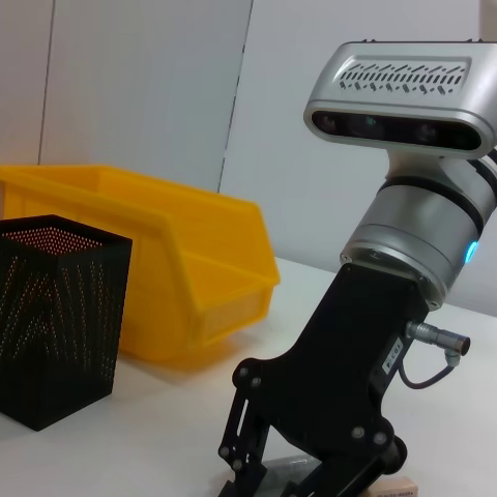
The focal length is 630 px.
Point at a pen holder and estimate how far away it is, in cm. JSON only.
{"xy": [47, 274], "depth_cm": 34.9}
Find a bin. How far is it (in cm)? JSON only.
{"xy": [203, 273], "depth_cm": 57.8}
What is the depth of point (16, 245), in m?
0.36
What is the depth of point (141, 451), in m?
0.37
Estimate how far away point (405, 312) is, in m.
0.29
